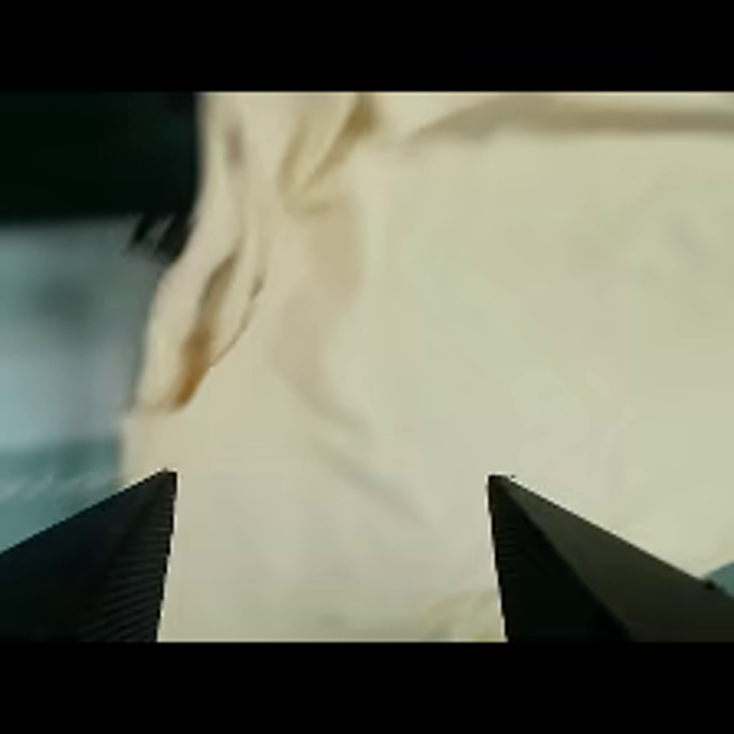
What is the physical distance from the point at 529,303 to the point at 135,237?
19.5cm

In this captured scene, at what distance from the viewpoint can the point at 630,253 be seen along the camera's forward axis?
1.344ft

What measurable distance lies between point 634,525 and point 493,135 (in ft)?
0.87

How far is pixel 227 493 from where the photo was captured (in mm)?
333

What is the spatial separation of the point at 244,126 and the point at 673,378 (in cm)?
29.8

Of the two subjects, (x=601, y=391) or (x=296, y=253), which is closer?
(x=296, y=253)

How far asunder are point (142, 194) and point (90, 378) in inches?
2.73

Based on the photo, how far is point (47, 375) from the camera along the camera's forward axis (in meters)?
0.28

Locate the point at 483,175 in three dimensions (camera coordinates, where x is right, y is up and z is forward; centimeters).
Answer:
(6.3, 9.0, 34.8)

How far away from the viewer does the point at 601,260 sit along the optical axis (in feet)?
1.31

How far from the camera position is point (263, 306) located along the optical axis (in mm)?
315

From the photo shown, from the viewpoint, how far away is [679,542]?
0.51 metres

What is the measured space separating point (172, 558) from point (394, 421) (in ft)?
0.38

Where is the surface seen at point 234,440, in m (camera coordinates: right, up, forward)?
(-0.044, -0.025, 0.326)

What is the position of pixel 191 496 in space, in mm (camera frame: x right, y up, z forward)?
(-62, -48, 324)

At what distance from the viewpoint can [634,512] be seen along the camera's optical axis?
1.563 ft

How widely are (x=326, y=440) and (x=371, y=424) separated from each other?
0.02 m

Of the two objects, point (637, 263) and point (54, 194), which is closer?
point (54, 194)

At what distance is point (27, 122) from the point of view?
0.25 meters

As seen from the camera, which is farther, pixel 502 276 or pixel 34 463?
pixel 502 276

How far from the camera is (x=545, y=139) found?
35.8 centimetres
